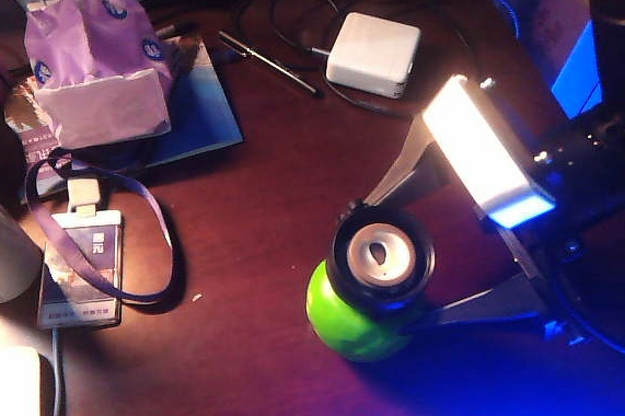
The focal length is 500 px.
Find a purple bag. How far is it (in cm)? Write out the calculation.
Position in the image: (95, 65)
Edge pixels: (36, 79), (162, 54)
Size in the image = sqrt((162 - 36)**2 + (79 - 54)**2) = 128 px
Actual size ~ 11.0 cm
Depth = focal length * actual size / size in the image = 500 * 11.0 / 128 = 43.0 cm
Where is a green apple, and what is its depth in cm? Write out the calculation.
Position in the image: (347, 321)
Edge pixels: (308, 287), (384, 356)
Size in the image = sqrt((384 - 308)**2 + (356 - 287)**2) = 103 px
Actual size ~ 6.8 cm
Depth = focal length * actual size / size in the image = 500 * 6.8 / 103 = 33.0 cm
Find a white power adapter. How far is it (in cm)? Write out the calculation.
Position in the image: (372, 54)
Edge pixels: (333, 46), (411, 66)
Size in the image = sqrt((411 - 333)**2 + (66 - 46)**2) = 81 px
Actual size ~ 7.9 cm
Depth = focal length * actual size / size in the image = 500 * 7.9 / 81 = 48.8 cm
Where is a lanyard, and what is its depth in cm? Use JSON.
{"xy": [79, 267], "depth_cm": 40.4}
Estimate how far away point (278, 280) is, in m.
0.407
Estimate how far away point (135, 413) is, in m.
0.360
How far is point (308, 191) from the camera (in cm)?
45.0
